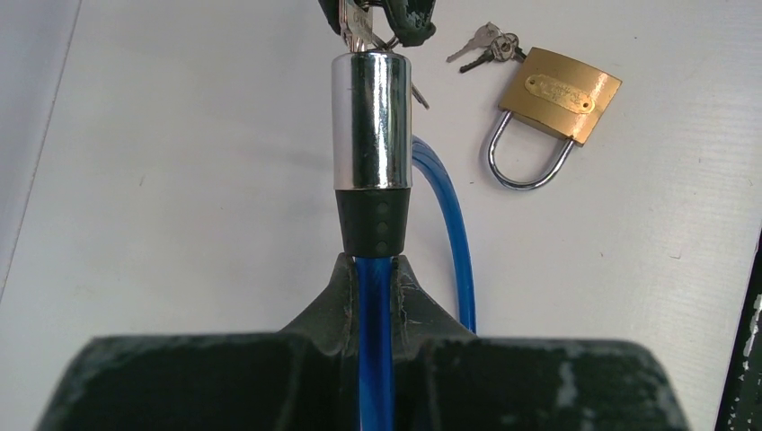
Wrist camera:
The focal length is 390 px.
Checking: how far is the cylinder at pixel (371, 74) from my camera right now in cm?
The camera is 10.7cm from the cylinder at pixel (371, 74).
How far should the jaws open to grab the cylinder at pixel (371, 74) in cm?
That'd be about 2.3cm.
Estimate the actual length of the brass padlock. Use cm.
9.9cm.
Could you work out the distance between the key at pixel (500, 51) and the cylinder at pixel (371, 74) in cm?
roughly 23.2cm
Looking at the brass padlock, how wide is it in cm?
6.5cm wide.
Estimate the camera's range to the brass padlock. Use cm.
26.9cm.
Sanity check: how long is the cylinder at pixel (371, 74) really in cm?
close to 3.8cm
